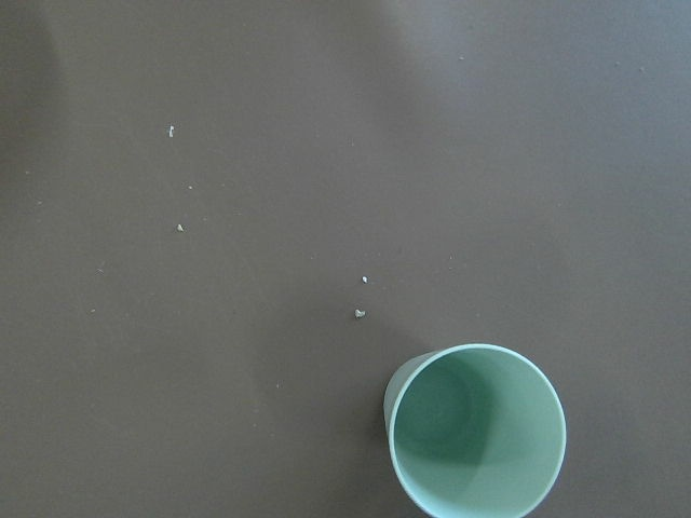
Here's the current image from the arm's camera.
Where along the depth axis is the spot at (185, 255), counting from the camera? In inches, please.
Roughly 11.6 inches.
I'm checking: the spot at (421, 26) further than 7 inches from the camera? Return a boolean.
True
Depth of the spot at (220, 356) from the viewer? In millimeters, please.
288 millimeters.
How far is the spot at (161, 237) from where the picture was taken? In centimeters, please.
29.5 centimeters or so.
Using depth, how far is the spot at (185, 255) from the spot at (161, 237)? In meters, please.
My estimate is 0.017 meters.
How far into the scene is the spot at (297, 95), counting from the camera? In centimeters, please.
Its depth is about 31.4 centimeters.
